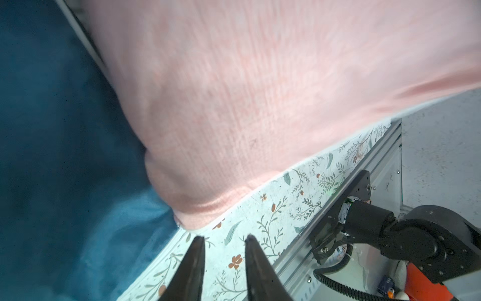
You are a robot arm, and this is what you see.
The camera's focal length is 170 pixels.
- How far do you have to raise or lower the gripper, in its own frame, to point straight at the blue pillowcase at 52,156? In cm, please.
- up: 4.0 cm
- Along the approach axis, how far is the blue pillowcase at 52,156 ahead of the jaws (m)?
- 0.024 m
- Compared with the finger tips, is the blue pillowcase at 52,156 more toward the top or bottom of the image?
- top
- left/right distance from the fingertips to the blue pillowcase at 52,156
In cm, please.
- left: 10.6 cm
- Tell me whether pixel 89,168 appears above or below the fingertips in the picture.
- above
